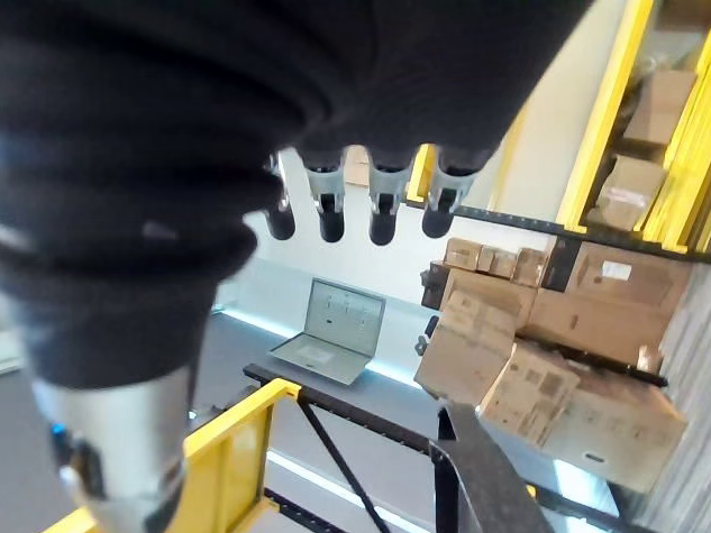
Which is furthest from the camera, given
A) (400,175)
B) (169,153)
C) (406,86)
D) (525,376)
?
(525,376)

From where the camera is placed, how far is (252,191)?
73mm

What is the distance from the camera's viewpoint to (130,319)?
0.070 metres

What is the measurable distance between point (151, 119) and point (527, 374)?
1.484 m

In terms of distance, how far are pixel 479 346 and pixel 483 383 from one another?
15.0 cm

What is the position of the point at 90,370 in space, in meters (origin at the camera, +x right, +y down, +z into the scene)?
(-0.056, 0.022, 0.072)

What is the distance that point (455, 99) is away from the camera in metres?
0.107

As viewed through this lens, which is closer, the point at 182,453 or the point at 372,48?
the point at 372,48

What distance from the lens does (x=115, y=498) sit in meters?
0.092

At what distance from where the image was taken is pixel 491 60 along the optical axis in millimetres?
99

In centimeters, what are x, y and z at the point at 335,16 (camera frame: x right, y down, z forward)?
(-0.4, -4.3, 6.3)

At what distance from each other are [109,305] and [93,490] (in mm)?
63

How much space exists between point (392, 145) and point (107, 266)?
2.93 inches

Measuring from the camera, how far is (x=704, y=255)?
1.374 m

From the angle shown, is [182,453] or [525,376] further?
[525,376]

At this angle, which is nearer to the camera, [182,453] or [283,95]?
[283,95]

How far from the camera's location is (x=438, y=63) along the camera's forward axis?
9.2 cm

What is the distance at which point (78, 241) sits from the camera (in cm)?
6.0

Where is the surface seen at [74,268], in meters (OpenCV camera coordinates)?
(-0.051, 0.000, 0.061)

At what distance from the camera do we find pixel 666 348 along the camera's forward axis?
1510mm

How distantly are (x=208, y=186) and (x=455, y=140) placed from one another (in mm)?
94

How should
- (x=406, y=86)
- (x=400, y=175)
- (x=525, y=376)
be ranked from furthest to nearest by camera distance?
(x=525, y=376) → (x=400, y=175) → (x=406, y=86)

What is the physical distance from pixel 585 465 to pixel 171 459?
164.5 cm
